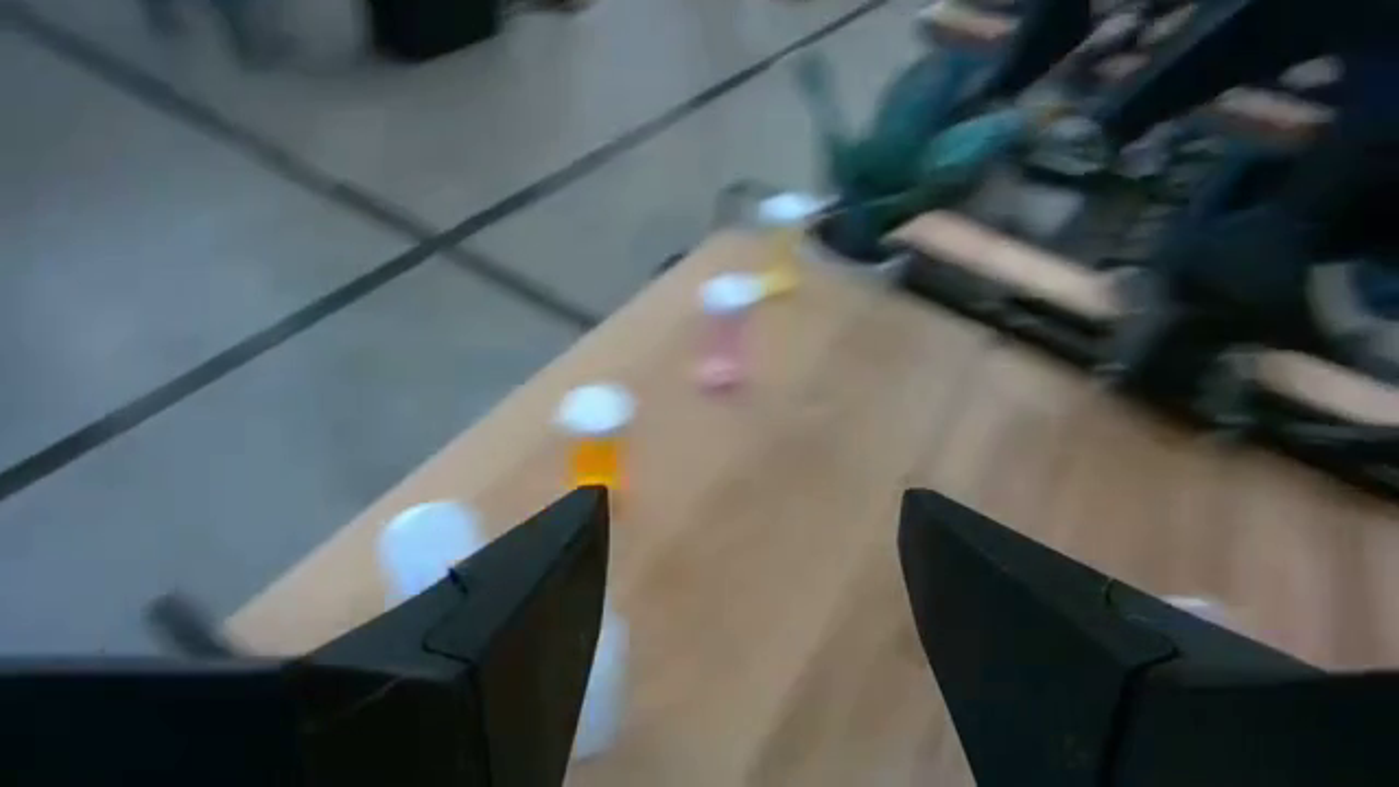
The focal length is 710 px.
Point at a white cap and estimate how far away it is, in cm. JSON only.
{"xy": [600, 405], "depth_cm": 28.8}
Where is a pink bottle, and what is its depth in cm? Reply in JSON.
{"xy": [731, 294], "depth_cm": 35.5}
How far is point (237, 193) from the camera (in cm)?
221.1
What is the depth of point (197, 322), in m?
1.795
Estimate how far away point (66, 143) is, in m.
2.294
